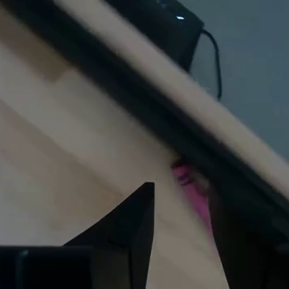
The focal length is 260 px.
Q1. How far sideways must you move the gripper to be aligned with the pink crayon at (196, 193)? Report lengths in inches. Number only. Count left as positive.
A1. -0.5

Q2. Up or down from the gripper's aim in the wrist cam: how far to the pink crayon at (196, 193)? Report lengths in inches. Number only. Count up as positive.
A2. -1.0

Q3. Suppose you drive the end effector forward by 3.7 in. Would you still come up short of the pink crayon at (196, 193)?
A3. No

